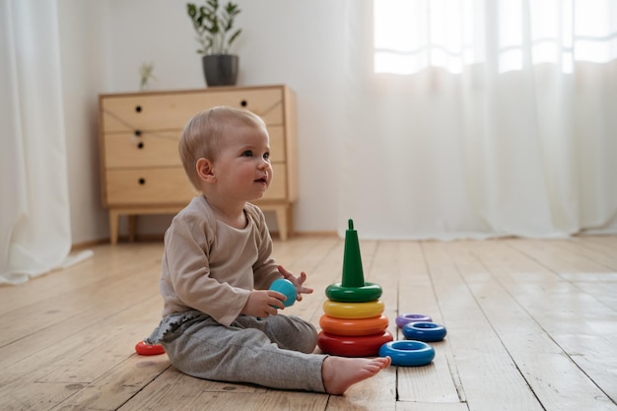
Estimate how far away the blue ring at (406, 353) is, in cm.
113.3
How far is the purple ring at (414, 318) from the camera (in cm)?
142.8
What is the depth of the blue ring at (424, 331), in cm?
131.6
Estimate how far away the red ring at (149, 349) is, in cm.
126.8
